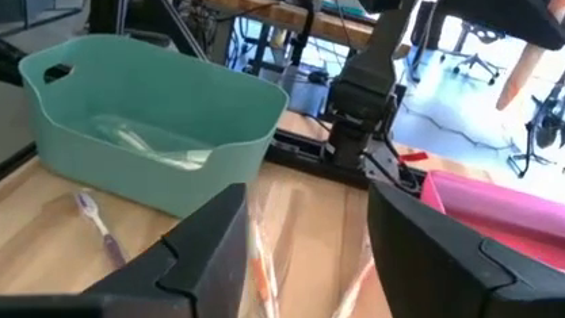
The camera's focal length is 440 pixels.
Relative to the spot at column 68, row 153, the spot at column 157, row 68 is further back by 0.115 m.
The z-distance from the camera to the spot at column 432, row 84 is 4.303 m.
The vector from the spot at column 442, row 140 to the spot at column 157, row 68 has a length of 2.864 m.
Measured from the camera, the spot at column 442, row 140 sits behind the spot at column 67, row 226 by 2.699 m.
